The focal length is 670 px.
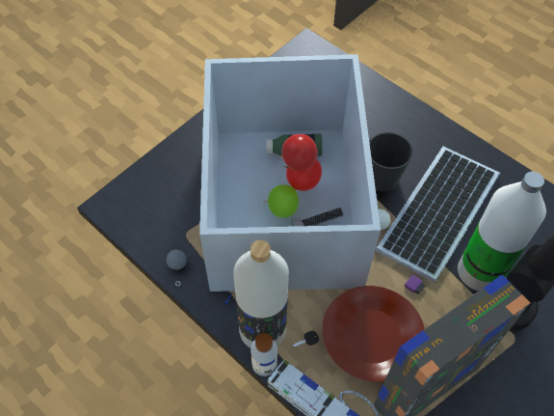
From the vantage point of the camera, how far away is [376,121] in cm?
153.2

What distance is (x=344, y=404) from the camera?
1.147 meters

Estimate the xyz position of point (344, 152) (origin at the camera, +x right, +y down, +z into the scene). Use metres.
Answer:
(0.146, -0.119, 1.478)

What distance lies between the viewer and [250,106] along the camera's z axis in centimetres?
143.5

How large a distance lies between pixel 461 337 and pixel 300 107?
2.177 feet

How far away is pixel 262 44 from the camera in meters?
2.822

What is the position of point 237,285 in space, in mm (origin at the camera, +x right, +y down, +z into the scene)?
(-62, 121, 1049)

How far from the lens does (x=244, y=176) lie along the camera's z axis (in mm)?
1444

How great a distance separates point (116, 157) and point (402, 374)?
1760 millimetres

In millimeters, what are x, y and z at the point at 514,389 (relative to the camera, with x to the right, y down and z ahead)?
(420, 321, 1205)

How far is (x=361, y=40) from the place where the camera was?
2836mm

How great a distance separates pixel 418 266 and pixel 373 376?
0.246m

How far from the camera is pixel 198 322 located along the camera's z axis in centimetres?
127.1

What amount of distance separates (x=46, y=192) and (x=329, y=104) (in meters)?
1.377

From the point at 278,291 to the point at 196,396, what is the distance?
110.3cm

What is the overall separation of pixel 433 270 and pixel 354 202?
0.202 m

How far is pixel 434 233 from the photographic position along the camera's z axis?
1.355 metres

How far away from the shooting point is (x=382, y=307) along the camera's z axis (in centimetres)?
127.8
